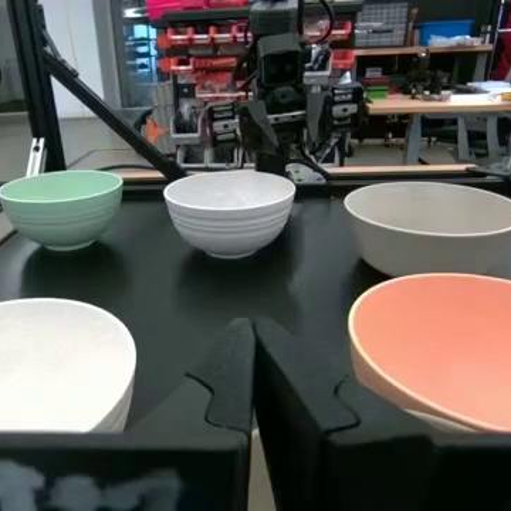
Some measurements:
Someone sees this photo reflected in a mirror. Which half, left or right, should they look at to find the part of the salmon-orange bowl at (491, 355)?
left
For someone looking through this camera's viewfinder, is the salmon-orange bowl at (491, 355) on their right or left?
right
